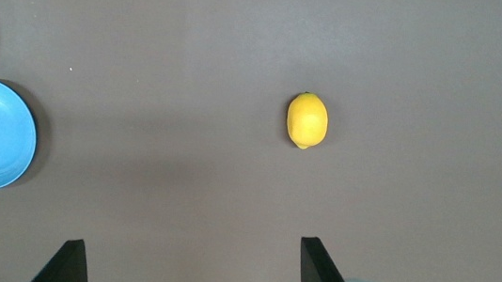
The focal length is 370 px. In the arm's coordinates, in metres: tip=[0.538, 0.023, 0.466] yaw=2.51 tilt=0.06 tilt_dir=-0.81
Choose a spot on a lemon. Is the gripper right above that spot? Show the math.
Lemon: at (307, 116)
Spot straight below the gripper: (224, 118)
Error right in the picture ≈ 0.131 m
Error up in the picture ≈ 0.009 m
Picture right, in the arm's axes = (cos(yaw), sin(yaw)) = (cos(2.51), sin(2.51)) = (-0.807, 0.590)
Picture up, in the arm's axes = (-sin(yaw), cos(yaw)) = (-0.590, -0.807)
Move = error right · picture right + error up · picture up = 0.131 · (-0.807, 0.590) + 0.009 · (-0.590, -0.807) = (-0.111, 0.070) m
New position = tip + move = (0.538, 0.023) + (-0.111, 0.070) = (0.427, 0.093) m
Length of the move = √((-0.111)² + 0.070²) = 0.131 m
Lined up (within 0.02 m)? 0.131 ≥ 0.02, so no
